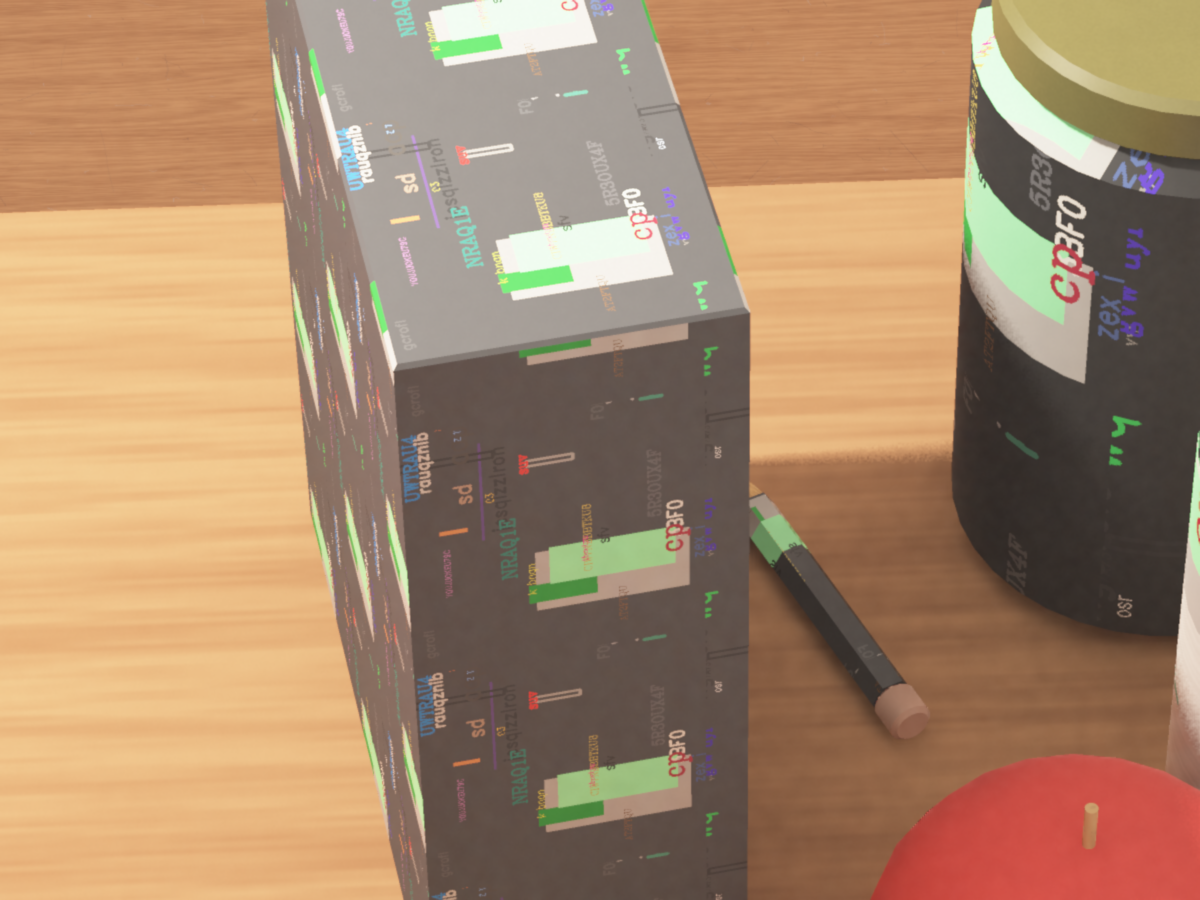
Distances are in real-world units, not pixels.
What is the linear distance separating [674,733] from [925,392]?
0.652ft

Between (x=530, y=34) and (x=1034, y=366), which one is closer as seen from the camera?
(x=530, y=34)

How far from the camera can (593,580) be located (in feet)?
2.90

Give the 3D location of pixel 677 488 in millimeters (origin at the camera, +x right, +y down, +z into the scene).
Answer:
(14, 7, 870)

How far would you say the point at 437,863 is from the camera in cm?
92.9

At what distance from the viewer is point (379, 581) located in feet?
3.05

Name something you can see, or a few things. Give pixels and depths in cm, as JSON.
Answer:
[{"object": "pencil", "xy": [835, 619], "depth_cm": 103.7}]

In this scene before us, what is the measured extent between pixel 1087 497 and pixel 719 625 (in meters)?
0.14

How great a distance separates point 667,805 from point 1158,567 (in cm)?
14.2

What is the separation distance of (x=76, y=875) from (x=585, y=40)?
0.22 m

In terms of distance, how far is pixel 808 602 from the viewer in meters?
1.04

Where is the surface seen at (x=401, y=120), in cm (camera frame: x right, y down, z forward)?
(-3.5, -5.9, 87.7)

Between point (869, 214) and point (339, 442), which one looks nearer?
point (339, 442)

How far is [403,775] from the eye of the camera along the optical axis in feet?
3.11

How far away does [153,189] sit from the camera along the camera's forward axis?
8.112 feet

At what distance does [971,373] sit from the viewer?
102.4cm

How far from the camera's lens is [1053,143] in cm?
95.4

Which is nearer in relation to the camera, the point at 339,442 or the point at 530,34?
the point at 530,34
